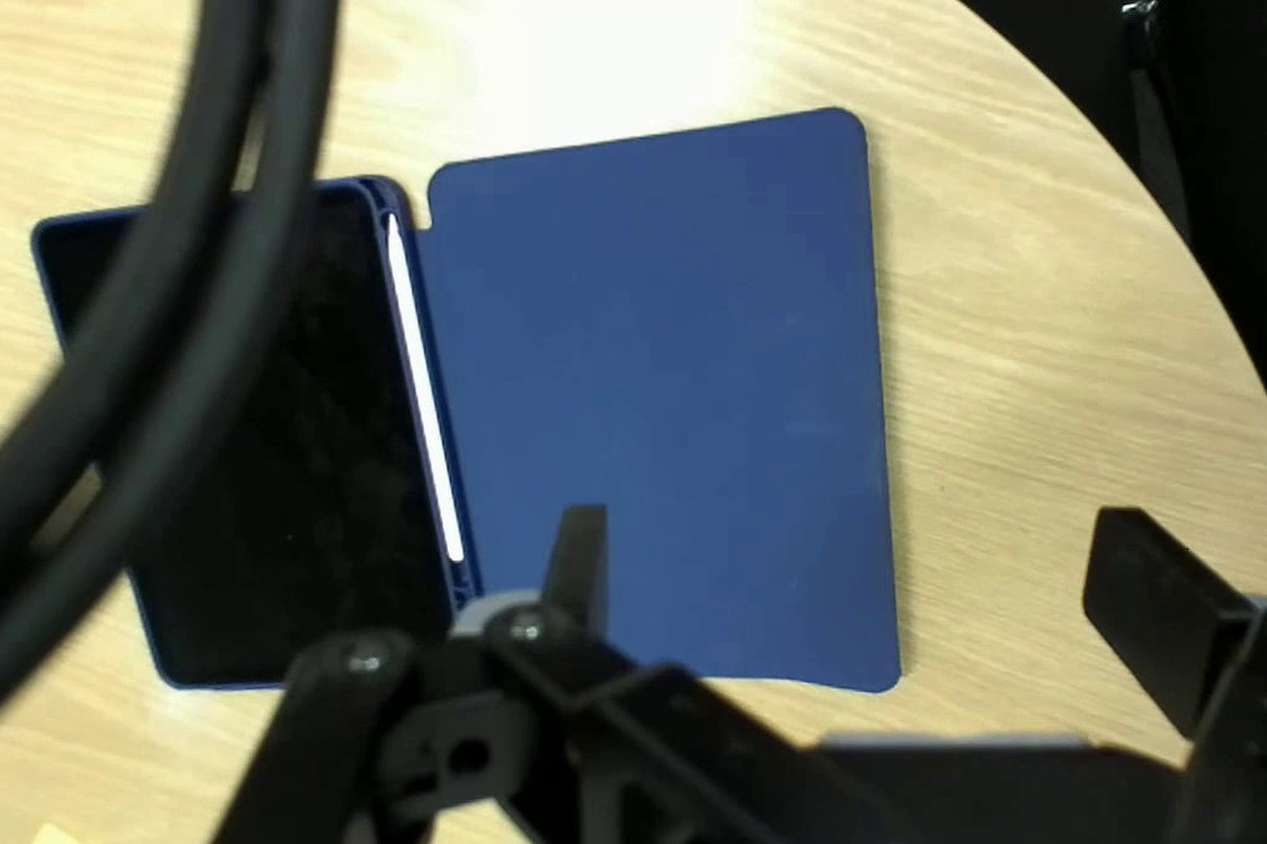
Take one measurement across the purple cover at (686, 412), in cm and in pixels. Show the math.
True span ≈ 19.6 cm
Edge pixels: (447, 428), (881, 399)
Span in the image = sqrt((881 - 447)^2 + (428 - 399)^2) = 435 px
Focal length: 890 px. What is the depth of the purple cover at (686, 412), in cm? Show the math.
Depth = focal length * true span / span in the image = 890 * 19.6 / 435 = 40.1 cm
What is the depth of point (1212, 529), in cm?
39.6
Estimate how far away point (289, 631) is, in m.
0.473
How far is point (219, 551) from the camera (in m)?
0.469
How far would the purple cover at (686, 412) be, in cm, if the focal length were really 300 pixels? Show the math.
Depth = focal length * true span / span in the image = 300 * 19.6 / 435 = 13.5 cm
